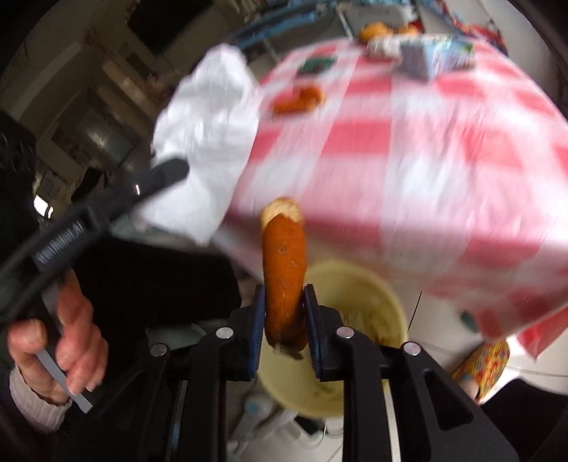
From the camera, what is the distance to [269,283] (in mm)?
116

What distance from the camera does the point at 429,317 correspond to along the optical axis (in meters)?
0.390

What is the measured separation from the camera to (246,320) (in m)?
0.090

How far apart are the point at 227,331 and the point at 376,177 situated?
0.122m

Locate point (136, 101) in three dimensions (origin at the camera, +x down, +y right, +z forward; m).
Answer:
(-2.384, -2.554, 2.567)

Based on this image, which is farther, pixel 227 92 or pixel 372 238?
pixel 372 238

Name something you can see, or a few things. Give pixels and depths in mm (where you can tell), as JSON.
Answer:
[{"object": "patterned slipper", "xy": [481, 363]}, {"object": "long orange peel", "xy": [284, 270], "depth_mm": 118}]

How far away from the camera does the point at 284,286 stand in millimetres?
113

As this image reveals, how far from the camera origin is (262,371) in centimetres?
28.2

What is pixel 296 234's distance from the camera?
132 mm

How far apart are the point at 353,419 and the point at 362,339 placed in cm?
3.5

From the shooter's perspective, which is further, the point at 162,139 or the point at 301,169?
the point at 301,169

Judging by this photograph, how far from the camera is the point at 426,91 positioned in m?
0.147

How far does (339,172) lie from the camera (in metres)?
0.144

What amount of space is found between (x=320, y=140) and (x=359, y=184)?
0.217ft

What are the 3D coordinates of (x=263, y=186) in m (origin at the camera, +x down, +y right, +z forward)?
(-0.042, -0.017, 0.172)

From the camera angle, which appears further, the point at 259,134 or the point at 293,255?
the point at 259,134

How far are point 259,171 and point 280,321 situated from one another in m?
0.132
